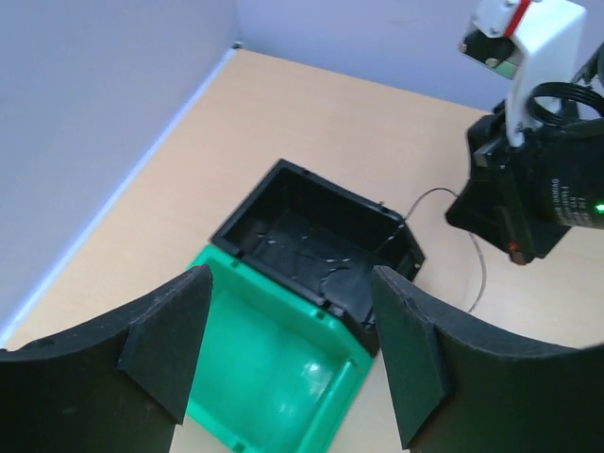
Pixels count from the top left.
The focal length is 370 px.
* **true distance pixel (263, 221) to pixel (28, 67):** 9.9 inches
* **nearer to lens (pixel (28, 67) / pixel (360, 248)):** pixel (28, 67)
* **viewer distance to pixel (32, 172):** 13.9 inches
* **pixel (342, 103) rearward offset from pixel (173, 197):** 3.3 inches
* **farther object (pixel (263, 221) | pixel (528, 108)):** pixel (263, 221)
